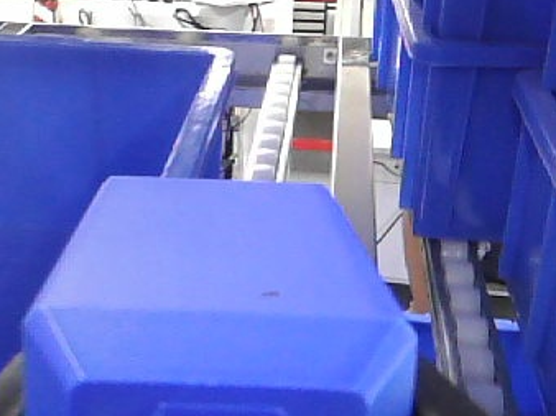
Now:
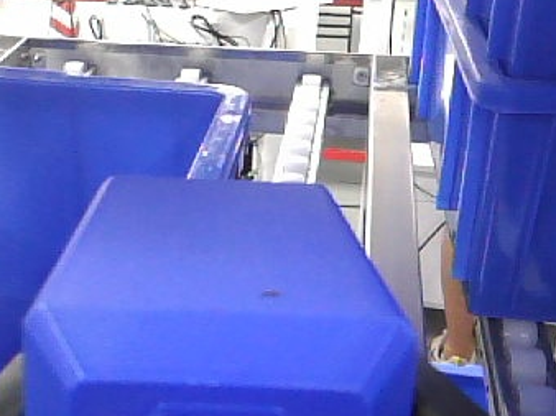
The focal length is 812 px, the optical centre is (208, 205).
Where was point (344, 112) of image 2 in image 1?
[315, 88]
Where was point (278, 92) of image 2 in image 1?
[257, 71]
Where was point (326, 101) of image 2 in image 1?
[299, 77]
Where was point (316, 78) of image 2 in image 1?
[291, 57]
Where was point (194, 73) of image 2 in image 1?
hidden
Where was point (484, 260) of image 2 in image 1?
[424, 189]
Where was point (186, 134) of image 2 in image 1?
[184, 86]
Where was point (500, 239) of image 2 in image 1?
[436, 171]
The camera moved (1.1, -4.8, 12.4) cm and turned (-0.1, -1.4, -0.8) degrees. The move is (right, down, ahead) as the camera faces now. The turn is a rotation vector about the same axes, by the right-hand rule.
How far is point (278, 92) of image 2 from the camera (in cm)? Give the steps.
Same point in image 1: (257, 71)
Lens distortion: small
Without the rotation = (257, 71) rotated by (0.1, 1.4, 0.8) degrees = (279, 70)
Disparity in y = 70 − 92 = -22 px
Pixels from centre = 70 − 205 = -135 px
Depth = (focal length × move down − pixels from centre × move ahead) ÷ disparity = (812 × (-4.8) − (-135) × 12.4) ÷ (-22) = (-3897.6 − (-1674)) ÷ (-22) = -2223.6 ÷ (-22) = 101.1 cm
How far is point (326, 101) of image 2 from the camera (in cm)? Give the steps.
Same point in image 1: (299, 77)
Lens distortion: small
Without the rotation = (299, 77) rotated by (0.1, 1.4, 0.8) degrees = (321, 77)
Disparity in y = 77 − 101 = -24 px
Pixels from centre = 77 − 205 = -128 px
Depth = (focal length × move down − pixels from centre × move ahead) ÷ disparity = (812 × (-4.8) − (-128) × 12.4) ÷ (-24) = (-3897.6 − (-1587.2)) ÷ (-24) = -2310.4 ÷ (-24) = 96.3 cm
